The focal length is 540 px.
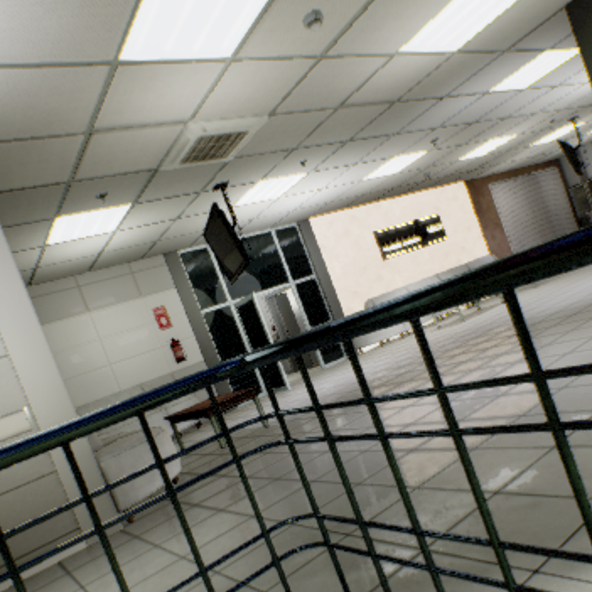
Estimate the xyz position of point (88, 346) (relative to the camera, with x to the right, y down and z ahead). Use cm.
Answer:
(-360, 92, 933)

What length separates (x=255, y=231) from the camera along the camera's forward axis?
1177 cm

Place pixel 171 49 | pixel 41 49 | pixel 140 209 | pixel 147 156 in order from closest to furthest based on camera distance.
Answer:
pixel 41 49
pixel 171 49
pixel 147 156
pixel 140 209

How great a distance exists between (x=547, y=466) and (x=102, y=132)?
4543mm

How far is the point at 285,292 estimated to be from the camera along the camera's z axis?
14579 millimetres

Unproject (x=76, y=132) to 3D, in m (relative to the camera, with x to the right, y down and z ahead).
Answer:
(-1.90, -1.38, 4.90)

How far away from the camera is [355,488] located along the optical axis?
3.10 metres

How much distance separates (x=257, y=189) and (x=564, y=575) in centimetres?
772

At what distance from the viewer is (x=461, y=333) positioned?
29.5ft

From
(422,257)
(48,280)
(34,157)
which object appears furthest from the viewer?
(422,257)

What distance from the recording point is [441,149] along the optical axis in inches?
428

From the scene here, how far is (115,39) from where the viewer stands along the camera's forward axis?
3.93 meters

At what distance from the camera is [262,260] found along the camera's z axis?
11.7m

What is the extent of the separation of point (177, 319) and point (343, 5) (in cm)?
685

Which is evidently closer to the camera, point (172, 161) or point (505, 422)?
point (505, 422)

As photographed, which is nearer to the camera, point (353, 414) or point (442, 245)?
point (353, 414)

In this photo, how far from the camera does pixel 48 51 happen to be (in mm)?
3772

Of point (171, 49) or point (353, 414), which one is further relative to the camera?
point (353, 414)

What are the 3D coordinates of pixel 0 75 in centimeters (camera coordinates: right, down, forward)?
(-197, -144, 381)

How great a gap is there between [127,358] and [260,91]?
5789 millimetres

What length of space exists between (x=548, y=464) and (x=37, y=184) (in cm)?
525

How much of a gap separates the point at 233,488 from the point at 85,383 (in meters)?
5.85

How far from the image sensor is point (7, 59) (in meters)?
3.70
